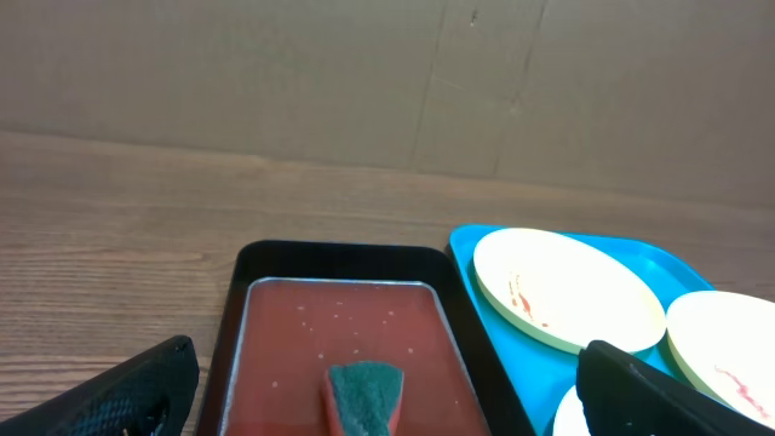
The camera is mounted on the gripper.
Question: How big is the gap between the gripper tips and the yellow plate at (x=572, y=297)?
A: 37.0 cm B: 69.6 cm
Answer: A

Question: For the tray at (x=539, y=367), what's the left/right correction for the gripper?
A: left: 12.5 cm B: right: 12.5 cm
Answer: B

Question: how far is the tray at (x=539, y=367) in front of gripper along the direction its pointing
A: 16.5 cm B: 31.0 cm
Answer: A

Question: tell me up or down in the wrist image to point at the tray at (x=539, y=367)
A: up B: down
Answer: B

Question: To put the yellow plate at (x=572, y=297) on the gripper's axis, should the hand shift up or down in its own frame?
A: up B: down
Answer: B

